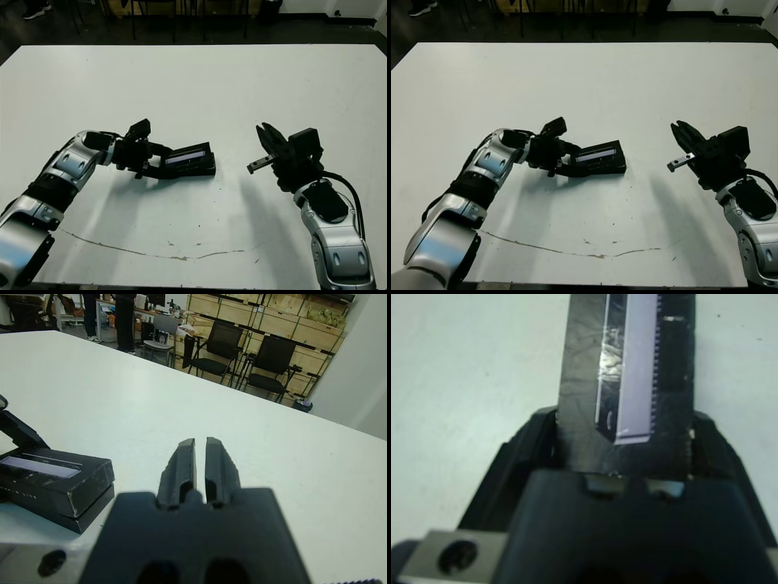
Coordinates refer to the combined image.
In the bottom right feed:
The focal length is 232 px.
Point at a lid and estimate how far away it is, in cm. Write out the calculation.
Pixel: (627, 353)
Edge pixels: (563, 357), (694, 362)
Span in pixels = sqrt((694 - 563)^2 + (362 - 357)^2) = 131 px
Physical span ≈ 5.8 cm
Distance = focal length * physical span / span in pixels = 232 * 5.8 / 131 = 10.3 cm
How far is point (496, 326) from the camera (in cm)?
14.6
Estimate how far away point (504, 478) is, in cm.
7.3
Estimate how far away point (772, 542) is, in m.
0.062
